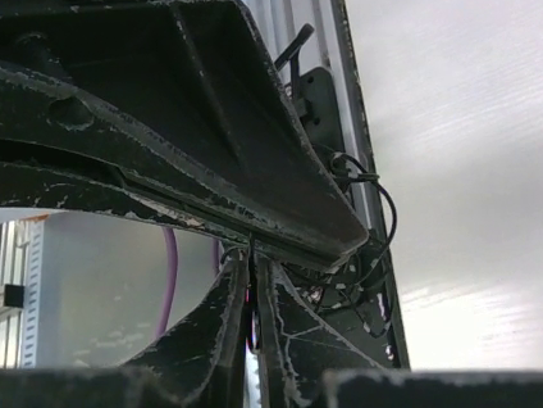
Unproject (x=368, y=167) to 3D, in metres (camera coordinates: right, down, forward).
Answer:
(0.071, -0.027, 0.413)

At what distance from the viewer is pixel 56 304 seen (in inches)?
25.68

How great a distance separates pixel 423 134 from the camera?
1.289ft

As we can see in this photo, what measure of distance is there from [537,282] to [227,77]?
245 mm

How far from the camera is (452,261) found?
0.357 metres

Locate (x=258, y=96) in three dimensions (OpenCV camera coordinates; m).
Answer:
(-0.004, -0.031, 0.160)

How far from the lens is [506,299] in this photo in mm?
330

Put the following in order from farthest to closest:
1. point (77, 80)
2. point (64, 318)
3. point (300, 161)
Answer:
point (64, 318), point (300, 161), point (77, 80)

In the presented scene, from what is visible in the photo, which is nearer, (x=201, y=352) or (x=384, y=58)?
(x=201, y=352)

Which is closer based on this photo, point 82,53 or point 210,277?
point 82,53

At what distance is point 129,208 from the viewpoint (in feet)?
0.468

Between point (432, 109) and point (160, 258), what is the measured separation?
0.296 meters

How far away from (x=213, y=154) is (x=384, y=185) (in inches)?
11.04

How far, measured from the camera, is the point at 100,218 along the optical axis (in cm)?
63.6

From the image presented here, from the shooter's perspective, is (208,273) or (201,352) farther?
(208,273)

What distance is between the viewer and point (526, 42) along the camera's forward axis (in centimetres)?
35.9

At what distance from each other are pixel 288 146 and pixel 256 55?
28 millimetres

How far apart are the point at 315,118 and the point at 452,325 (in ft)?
0.629

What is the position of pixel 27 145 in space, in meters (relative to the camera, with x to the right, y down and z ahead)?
(-0.059, -0.014, 0.131)

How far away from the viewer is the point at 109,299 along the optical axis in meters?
0.586

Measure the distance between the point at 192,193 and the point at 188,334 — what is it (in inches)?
1.99

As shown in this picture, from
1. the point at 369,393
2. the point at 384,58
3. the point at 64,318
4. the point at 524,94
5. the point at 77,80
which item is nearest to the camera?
the point at 369,393

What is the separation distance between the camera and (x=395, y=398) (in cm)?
3.3
